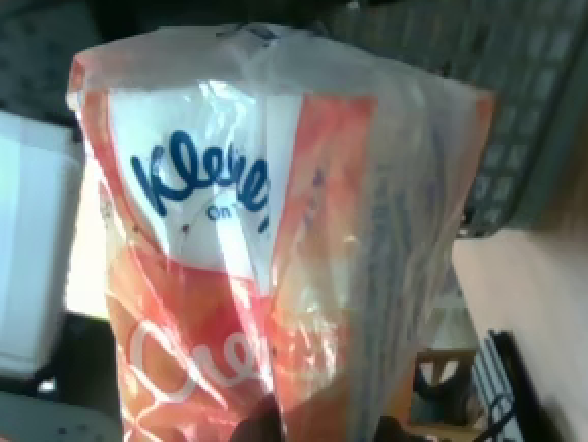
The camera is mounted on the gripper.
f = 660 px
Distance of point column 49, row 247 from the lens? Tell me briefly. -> Estimated at 37.8 centimetres.
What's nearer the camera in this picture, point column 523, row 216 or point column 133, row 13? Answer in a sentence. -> Point column 133, row 13 is nearer.
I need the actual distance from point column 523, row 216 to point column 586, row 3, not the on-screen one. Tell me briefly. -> Somewhere around 21.6 centimetres.
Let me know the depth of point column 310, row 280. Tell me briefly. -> Roughly 8.6 centimetres.
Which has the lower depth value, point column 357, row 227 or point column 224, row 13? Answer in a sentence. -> Pretty sure it's point column 357, row 227.
